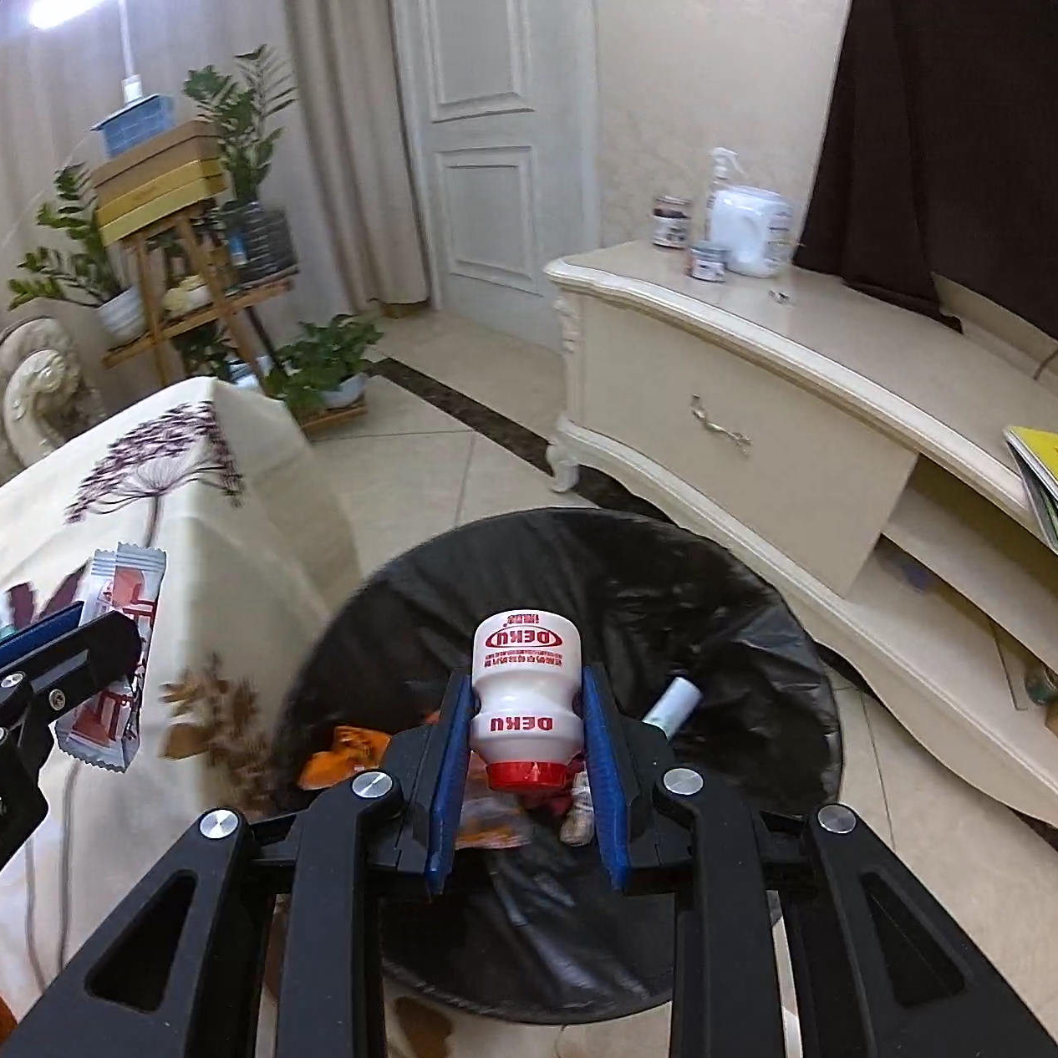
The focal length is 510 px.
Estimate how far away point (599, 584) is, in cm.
31.9
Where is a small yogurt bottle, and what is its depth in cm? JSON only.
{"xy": [526, 701], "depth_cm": 10.4}
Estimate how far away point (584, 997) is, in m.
0.146
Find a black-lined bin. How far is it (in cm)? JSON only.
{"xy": [728, 582], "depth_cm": 26.8}
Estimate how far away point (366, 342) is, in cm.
123.3
